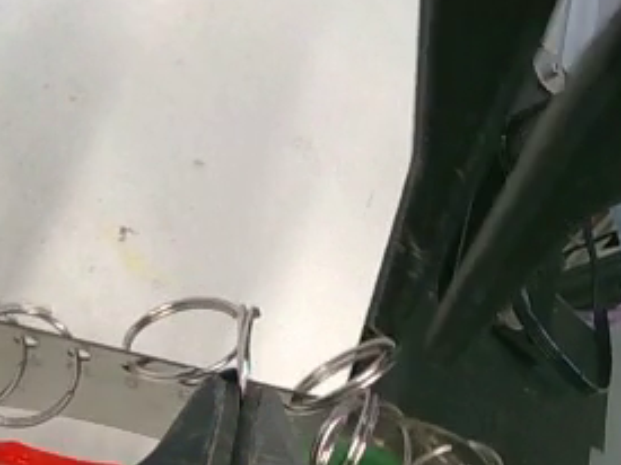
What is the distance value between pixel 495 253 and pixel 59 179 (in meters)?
0.190

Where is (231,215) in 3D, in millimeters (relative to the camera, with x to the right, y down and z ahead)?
(-30, -6, 336)

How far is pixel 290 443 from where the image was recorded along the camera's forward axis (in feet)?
0.367

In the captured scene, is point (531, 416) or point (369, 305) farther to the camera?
point (531, 416)

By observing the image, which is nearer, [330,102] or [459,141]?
[459,141]

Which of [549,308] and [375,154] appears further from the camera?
[549,308]

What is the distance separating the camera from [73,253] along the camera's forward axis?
285 millimetres

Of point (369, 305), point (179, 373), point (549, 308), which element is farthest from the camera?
point (549, 308)

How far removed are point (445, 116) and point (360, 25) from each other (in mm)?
313

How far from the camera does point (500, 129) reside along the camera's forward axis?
12.9 cm

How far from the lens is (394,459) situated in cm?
14.9

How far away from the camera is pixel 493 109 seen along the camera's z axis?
12.6cm

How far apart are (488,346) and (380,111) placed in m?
0.119

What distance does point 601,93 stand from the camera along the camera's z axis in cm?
11.8

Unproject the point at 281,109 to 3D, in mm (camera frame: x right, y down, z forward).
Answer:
(-12, -50, 374)

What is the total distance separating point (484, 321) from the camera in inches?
5.89

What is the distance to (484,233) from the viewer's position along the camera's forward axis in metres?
0.141

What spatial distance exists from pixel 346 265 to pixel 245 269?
54 mm

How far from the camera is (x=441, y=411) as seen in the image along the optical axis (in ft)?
1.232

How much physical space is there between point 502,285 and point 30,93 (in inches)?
8.05

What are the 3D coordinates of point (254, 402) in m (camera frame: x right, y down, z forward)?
(-0.008, 0.025, 0.130)

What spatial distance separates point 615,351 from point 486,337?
0.364ft

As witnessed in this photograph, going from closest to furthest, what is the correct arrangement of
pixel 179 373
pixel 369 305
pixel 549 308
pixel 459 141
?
pixel 459 141 < pixel 179 373 < pixel 369 305 < pixel 549 308
